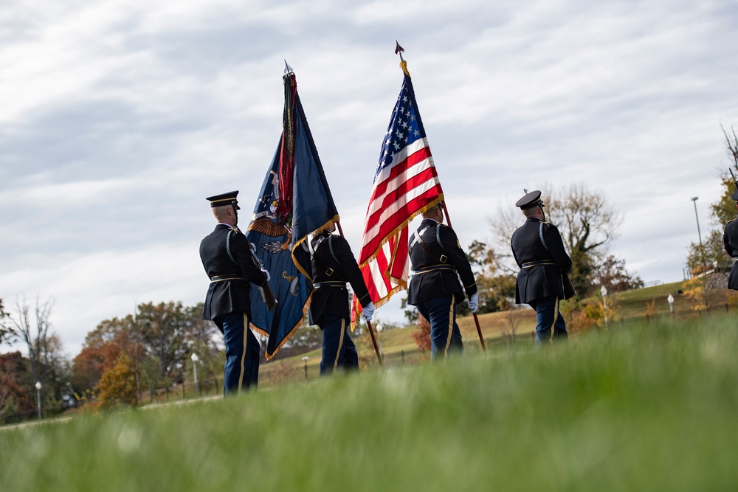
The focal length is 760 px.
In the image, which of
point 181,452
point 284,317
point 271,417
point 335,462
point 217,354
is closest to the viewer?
point 335,462

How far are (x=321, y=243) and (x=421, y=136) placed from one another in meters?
2.93

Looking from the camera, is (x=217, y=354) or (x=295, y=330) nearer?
(x=295, y=330)

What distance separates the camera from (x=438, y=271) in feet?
32.4

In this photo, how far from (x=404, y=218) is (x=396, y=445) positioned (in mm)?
9102

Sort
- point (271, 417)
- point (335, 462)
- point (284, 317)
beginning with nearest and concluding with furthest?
point (335, 462)
point (271, 417)
point (284, 317)

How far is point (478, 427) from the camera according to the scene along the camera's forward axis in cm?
207

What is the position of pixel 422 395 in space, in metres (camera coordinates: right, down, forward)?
(0.18, 0.49, 2.52)

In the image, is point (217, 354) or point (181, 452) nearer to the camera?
point (181, 452)

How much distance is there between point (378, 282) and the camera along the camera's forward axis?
11195 mm

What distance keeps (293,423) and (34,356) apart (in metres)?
62.6

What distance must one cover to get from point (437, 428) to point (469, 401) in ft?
1.06

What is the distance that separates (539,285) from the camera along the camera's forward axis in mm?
10266

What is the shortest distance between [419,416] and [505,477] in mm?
802

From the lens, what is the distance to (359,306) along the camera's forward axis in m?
10.1

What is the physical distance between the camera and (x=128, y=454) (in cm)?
236

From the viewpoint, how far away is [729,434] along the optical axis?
1.61m

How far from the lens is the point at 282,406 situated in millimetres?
2828

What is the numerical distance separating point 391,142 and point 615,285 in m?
62.8

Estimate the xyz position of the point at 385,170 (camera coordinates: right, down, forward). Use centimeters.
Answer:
(25, -112, 1135)

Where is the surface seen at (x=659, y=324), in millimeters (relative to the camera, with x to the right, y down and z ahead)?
(1715, 462, 4516)

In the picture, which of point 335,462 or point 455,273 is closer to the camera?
point 335,462

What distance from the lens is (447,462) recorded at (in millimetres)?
1628
